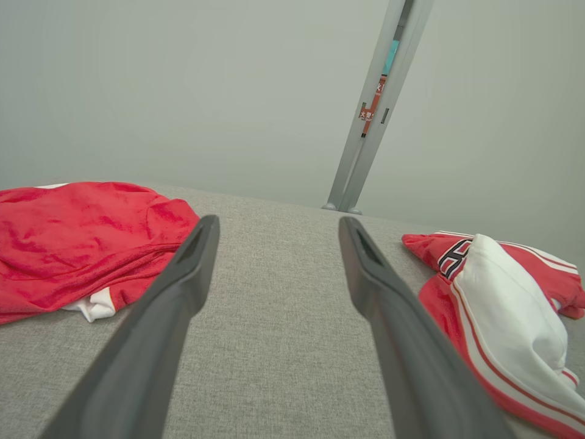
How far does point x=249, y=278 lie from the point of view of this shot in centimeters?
28.4
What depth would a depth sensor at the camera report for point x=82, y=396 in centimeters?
5.0
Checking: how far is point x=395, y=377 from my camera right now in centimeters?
6.7
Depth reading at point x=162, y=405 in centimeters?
6.2
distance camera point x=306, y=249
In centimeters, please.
34.7
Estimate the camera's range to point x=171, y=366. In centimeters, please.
6.6
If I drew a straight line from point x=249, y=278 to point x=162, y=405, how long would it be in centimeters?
22.3
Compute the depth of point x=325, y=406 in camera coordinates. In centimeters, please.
20.4
